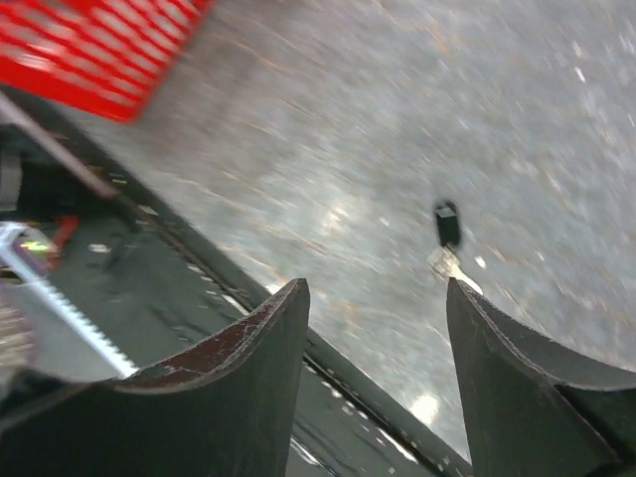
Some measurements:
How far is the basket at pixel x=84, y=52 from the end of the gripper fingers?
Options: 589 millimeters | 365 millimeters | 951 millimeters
365 millimeters
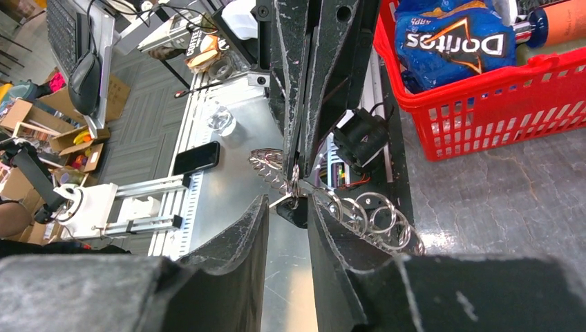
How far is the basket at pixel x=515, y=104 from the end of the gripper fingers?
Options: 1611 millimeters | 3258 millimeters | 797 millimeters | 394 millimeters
394 millimeters
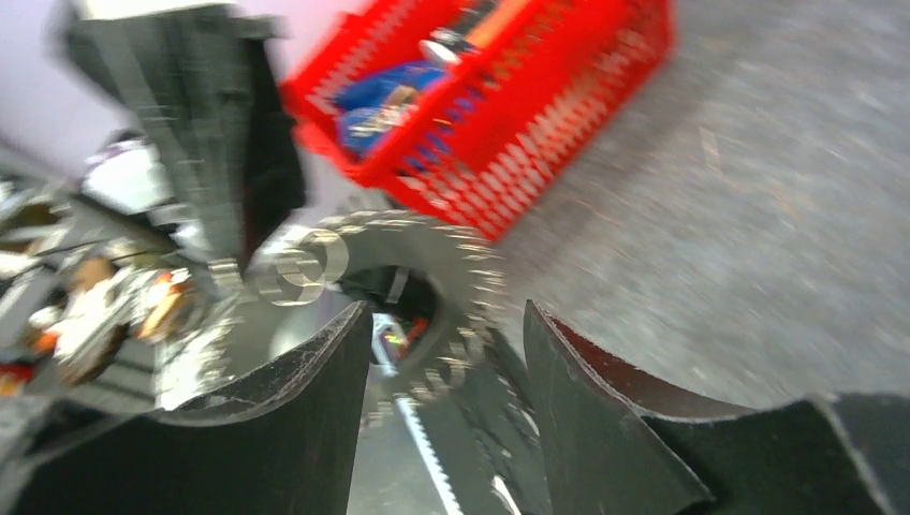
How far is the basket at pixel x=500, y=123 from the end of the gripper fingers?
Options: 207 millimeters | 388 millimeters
388 millimeters
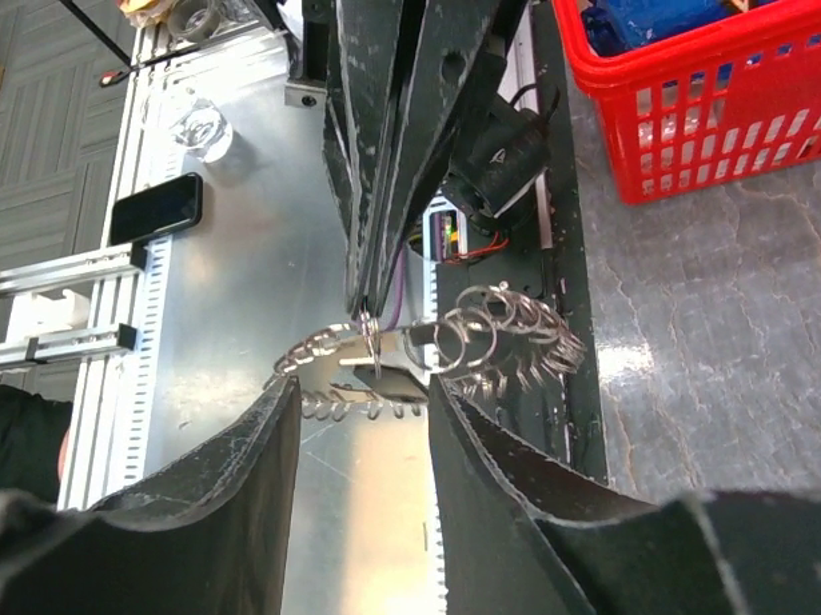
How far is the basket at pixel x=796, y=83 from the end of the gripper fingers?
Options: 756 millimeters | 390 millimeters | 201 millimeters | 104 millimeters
390 millimeters
